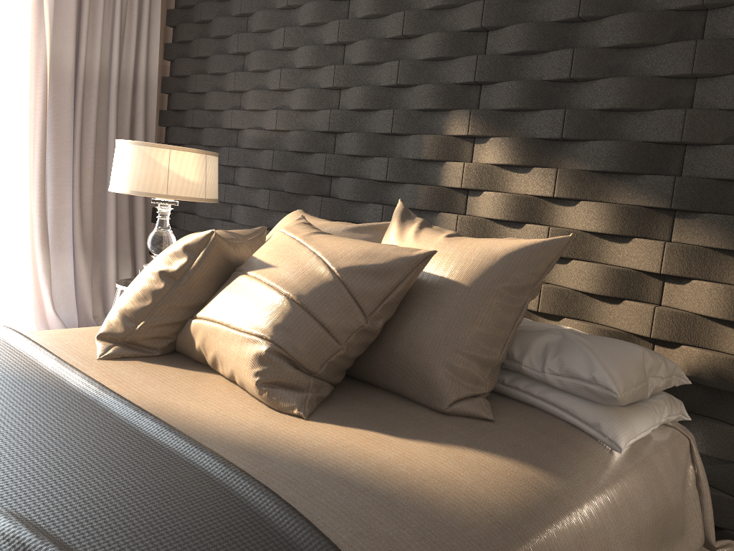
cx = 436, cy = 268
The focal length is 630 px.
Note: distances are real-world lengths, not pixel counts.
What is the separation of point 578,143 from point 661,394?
86cm

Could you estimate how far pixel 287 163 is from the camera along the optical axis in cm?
310

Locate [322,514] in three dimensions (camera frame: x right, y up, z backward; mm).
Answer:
(-184, -396, -1021)

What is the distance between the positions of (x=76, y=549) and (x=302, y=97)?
248cm

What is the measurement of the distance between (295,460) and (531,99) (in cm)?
152

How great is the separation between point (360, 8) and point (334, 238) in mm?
1527

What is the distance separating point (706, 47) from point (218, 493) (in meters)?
1.73

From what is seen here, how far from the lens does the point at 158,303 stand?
170 centimetres

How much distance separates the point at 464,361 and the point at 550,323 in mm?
718

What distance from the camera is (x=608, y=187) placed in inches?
81.3

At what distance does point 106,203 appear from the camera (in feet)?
12.1

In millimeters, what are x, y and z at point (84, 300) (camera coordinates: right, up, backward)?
(-2025, -178, -3625)

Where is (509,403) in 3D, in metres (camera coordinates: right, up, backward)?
(0.19, -0.36, -1.69)

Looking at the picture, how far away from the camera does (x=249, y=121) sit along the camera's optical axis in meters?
3.32

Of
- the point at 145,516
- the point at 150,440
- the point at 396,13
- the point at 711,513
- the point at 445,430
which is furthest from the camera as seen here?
the point at 396,13

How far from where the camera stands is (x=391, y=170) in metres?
2.64

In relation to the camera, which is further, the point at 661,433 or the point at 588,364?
the point at 661,433

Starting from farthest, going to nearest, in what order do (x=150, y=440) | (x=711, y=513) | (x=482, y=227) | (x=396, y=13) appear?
(x=396, y=13) → (x=482, y=227) → (x=711, y=513) → (x=150, y=440)

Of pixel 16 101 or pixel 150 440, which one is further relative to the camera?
pixel 16 101

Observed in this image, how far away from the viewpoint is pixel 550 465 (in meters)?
1.37

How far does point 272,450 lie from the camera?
3.97ft

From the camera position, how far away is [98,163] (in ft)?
12.3

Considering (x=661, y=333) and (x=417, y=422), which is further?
(x=661, y=333)
